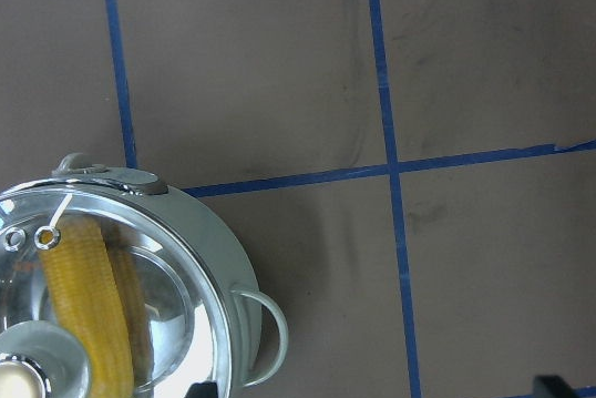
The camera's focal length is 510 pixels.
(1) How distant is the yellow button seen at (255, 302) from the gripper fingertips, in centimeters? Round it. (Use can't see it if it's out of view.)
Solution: can't see it
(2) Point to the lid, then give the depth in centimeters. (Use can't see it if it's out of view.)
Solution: (175, 300), 44 cm
